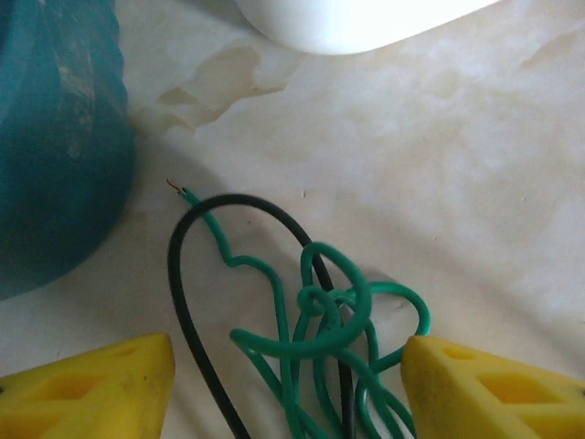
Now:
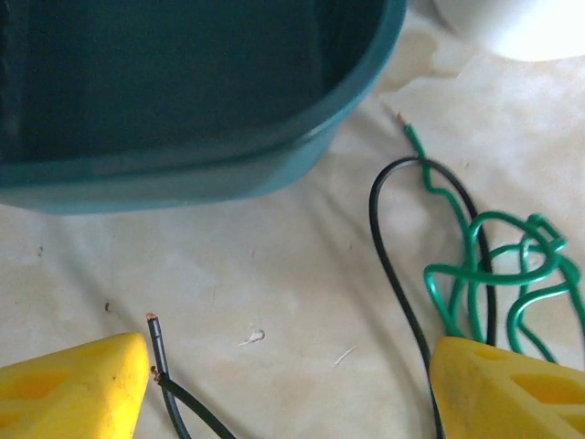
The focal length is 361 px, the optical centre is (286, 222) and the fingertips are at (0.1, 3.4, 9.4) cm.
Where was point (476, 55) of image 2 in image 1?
[304, 59]
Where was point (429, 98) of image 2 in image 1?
[254, 119]
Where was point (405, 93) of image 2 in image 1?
[226, 120]
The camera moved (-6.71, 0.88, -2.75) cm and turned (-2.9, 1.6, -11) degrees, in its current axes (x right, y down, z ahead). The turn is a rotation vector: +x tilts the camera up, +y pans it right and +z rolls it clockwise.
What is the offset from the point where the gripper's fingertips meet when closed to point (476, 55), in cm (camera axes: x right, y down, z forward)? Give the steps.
In image 1: (304, 59)
Lens distortion: small
Without the rotation = (304, 59) rotated by (2.9, -1.6, 11) degrees = (327, 43)
Shift in x = 327 − 476 = -149 px
Pixels from centre = 327 − 286 = 41 px
Depth = (focal length × move right − pixels from centre × move ahead) ÷ shift = (361 × (-6.71) − 41 × (-2.75)) ÷ (-149) = (-2422.31 − (-112.75)) ÷ (-149) = -2309.56 ÷ (-149) = 15.5 cm
Right of the camera ≈ 8.3 cm
Down from the camera ≈ -7.3 cm
From the fingertips = (right, down, depth) − fingertips = (8.3, -7.3, 15.5) − (0.1, 3.4, 9.4) = (8.2, -10.7, 6.1) cm
Between the fingers? no
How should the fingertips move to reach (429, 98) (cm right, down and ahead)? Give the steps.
In image 1: (254, 119)
Lens distortion: small
Without the rotation = (254, 119) rotated by (2.9, -1.6, 11) degrees = (266, 93)
Shift in x = 266 − 429 = -163 px
Pixels from centre = 266 − 286 = -20 px
Depth = (focal length × move right − pixels from centre × move ahead) ÷ shift = (361 × (-6.71) − (-20) × (-2.75)) ÷ (-163) = (-2422.31 − 55) ÷ (-163) = -2477.31 ÷ (-163) = 15.2 cm
Right of the camera = (x − centre x) × depth ÷ focal length = (429 − 286) × 15.2 ÷ 361 = 6.0 cm
Down from the camera = (y − centre y) × depth ÷ focal length = (98 − 222) × 15.2 ÷ 361 = -5.2 cm
From the fingertips = (right, down, depth) − fingertips = (6.0, -5.2, 15.2) − (0.1, 3.4, 9.4) = (5.9, -8.6, 5.8) cm
Between the fingers? no
